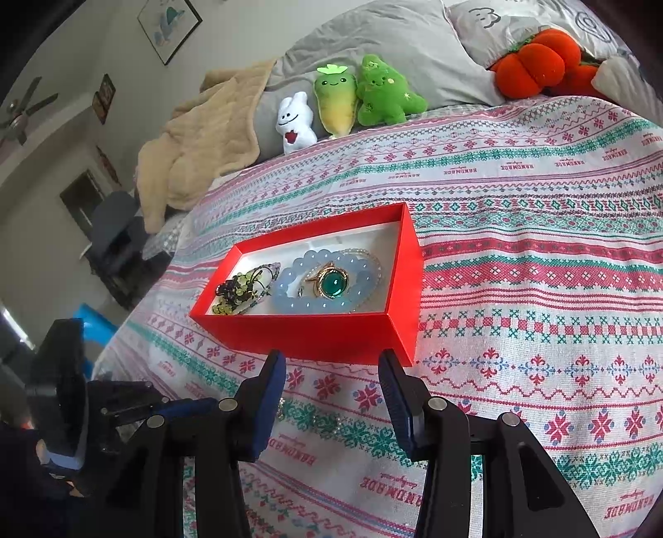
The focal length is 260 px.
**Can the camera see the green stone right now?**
Yes.

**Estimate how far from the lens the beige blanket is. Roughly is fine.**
I'd say 0.82 m.

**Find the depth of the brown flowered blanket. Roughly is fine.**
I don't see any brown flowered blanket in this image.

